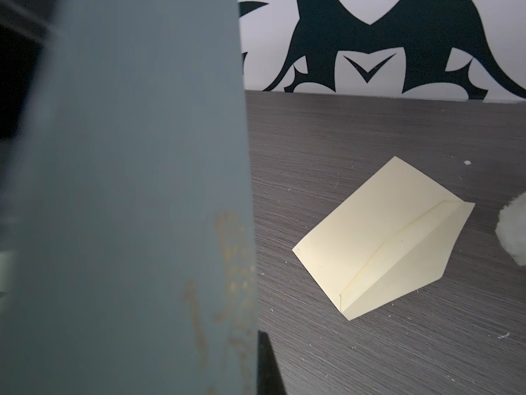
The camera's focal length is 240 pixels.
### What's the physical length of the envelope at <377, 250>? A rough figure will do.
22 centimetres.

